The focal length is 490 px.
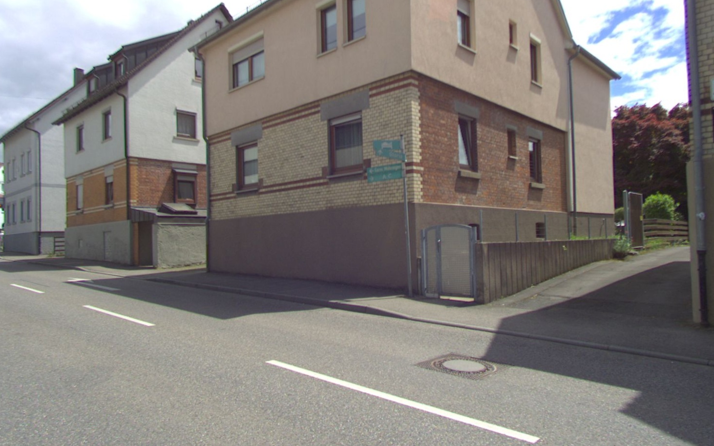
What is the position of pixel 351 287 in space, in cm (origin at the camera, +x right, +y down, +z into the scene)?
(-13, 143, 1110)

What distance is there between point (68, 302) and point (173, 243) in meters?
9.75

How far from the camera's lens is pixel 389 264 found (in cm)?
1082

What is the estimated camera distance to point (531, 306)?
8.85m

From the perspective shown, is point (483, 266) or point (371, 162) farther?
point (371, 162)

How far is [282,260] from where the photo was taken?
1339 centimetres

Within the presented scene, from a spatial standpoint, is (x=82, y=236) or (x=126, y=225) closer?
(x=126, y=225)

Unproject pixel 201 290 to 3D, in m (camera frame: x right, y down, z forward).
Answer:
(-3.88, 1.64, 12.05)

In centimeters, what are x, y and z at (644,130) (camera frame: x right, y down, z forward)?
(1558, -488, 2686)

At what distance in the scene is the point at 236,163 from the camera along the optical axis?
15.2 metres

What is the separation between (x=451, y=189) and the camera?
38.0 feet

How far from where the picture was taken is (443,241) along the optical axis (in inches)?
393

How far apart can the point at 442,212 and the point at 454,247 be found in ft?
5.01

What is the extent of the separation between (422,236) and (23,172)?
109ft

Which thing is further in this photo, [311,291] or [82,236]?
[82,236]

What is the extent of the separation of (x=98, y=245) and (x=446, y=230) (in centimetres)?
1919

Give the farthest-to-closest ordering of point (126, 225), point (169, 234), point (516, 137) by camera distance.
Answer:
point (126, 225) > point (169, 234) > point (516, 137)

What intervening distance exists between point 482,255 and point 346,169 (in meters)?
4.18

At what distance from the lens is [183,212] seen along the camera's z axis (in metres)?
20.3

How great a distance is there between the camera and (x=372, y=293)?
1013 centimetres

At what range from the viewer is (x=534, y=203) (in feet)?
49.3

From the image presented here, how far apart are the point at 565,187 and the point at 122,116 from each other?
1821 centimetres

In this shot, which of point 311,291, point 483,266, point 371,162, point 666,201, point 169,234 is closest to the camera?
point 483,266
